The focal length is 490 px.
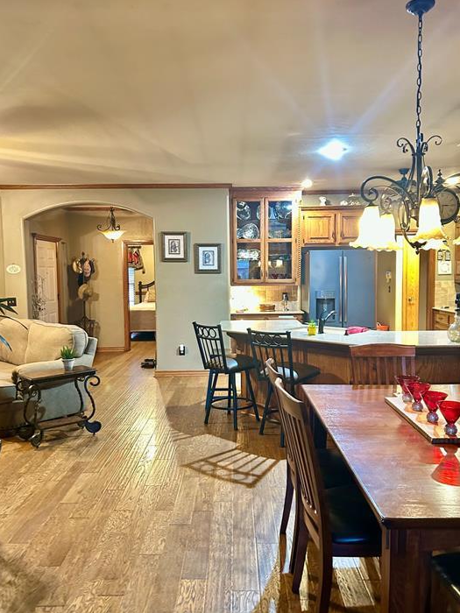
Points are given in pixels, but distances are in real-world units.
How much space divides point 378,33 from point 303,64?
1.50 ft

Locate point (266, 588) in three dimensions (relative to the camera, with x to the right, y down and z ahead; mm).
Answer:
(168, 1280, 2213)

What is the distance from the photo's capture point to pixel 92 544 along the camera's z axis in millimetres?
2598

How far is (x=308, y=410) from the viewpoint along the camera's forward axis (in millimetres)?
2970

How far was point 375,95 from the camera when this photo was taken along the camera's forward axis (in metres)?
3.15

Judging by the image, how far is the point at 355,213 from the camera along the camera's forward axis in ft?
21.8

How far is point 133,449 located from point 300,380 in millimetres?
1456

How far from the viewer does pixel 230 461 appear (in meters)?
3.65

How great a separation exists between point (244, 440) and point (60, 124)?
2.89 meters

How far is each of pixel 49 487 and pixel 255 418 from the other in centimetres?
201

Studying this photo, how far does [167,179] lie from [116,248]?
9.86 ft

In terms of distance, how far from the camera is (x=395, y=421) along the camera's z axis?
7.04ft

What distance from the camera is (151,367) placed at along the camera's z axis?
23.9 feet

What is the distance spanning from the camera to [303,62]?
2633 millimetres

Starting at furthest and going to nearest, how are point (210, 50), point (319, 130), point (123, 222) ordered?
point (123, 222), point (319, 130), point (210, 50)

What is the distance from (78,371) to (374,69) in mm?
3292

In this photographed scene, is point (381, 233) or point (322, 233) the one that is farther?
point (322, 233)

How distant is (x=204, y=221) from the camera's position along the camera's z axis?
6.45 metres

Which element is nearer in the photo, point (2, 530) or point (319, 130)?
point (2, 530)

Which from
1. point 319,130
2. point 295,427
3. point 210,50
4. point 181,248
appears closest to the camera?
point 295,427

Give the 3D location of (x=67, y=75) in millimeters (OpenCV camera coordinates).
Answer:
(-933, -1329, 2818)

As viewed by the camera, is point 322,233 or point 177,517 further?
point 322,233

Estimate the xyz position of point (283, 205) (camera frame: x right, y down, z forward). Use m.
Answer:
(0.73, -1.38, 6.65)
